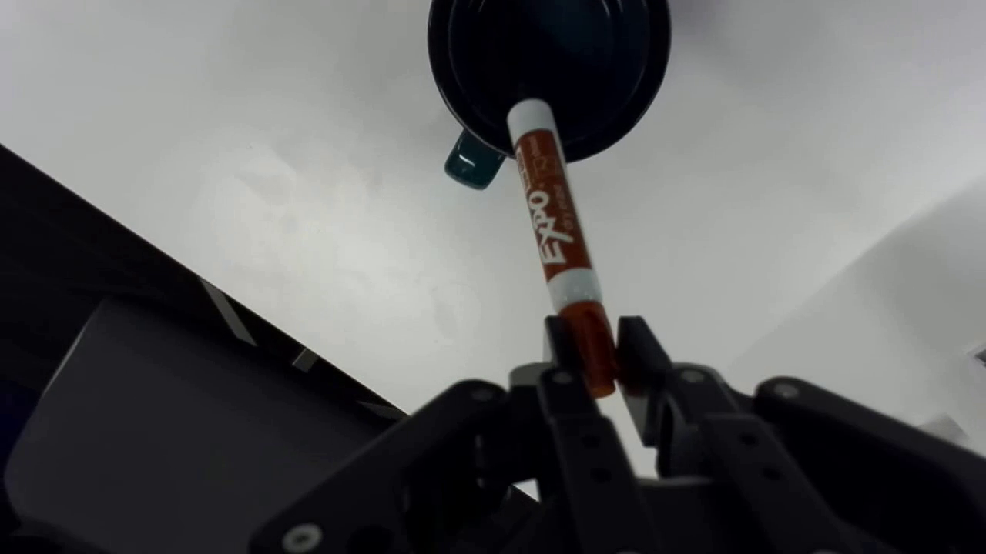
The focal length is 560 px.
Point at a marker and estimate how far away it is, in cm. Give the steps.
Pixel: (553, 201)
Endpoints: (539, 255), (585, 243)
Span in the image = √((585 − 539)² + (255 − 243)²) = 48 px
True span ≈ 1.5 cm
Depth = focal length × true span / span in the image = 560 × 1.5 / 48 = 17.5 cm
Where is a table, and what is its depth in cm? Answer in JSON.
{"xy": [323, 253], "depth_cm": 38.7}
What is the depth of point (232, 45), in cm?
33.2
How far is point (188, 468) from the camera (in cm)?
73.7
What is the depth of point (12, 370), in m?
1.391
